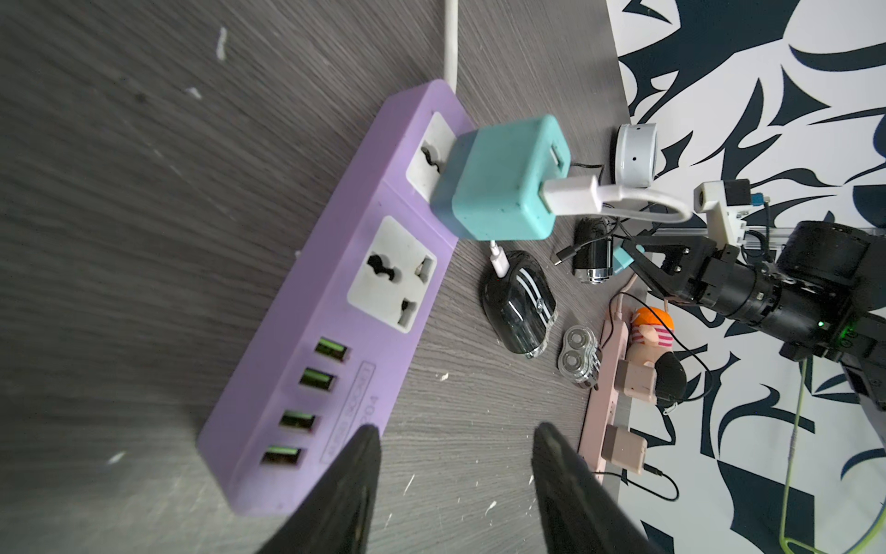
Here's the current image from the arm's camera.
<question>how wide the teal adapter at [487, 202] is (meters)?</question>
<answer>0.049</answer>
<question>Guess how far the teal adapter at [487, 202] is from the lens. I need it in meters.</question>
<answer>0.111</answer>
<question>I want to know how far the purple plastic power strip at [312, 312] is from the teal adapter at [487, 202]. I need it in meters.</question>
<answer>0.068</answer>
